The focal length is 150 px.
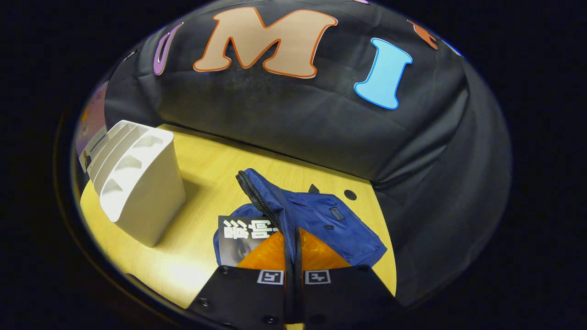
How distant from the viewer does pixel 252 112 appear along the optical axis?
43.1 cm

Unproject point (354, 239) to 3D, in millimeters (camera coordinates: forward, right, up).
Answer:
(318, 156, -207)

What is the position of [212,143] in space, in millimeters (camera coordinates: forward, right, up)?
(520, -334, 120)

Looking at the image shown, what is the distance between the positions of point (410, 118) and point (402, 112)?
0.044m

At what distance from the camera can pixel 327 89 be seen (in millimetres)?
360

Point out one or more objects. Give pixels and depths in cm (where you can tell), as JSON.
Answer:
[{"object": "dark-covered book", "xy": [243, 231], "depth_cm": 25.0}, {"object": "bookshelf", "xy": [142, 183]}, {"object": "blue schoolbag", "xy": [330, 220], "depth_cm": 36.3}, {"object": "yellow wooden table", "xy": [206, 160], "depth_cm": 43.2}]

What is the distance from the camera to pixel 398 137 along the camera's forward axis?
1.388 feet

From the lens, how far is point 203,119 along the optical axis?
0.446 m

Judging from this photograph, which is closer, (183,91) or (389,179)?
(183,91)

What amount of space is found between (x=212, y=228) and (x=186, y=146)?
0.393 m

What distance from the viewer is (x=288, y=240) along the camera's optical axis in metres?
0.117

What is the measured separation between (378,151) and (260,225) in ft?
1.588

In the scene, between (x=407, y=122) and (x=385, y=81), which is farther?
(x=407, y=122)

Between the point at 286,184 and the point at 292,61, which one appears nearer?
the point at 292,61

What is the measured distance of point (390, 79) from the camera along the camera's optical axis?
11.48 inches

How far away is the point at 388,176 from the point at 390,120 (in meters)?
0.293

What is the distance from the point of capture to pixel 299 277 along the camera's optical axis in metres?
0.068

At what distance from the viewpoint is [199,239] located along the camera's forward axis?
228mm
